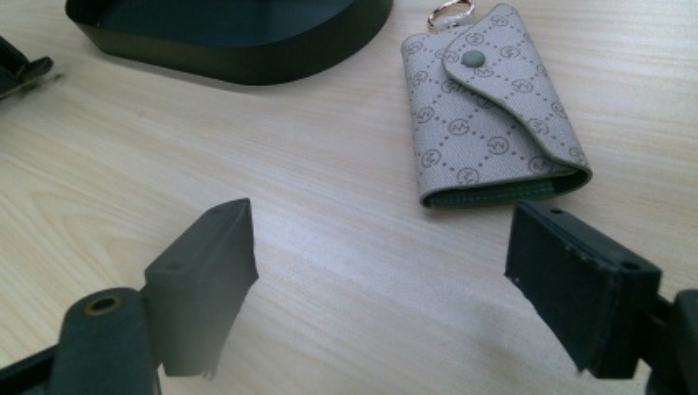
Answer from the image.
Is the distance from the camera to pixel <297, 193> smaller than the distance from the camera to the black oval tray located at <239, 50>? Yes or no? Yes.
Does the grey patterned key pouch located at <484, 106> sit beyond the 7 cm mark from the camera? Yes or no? Yes.
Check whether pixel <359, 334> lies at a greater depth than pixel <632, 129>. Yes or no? No.
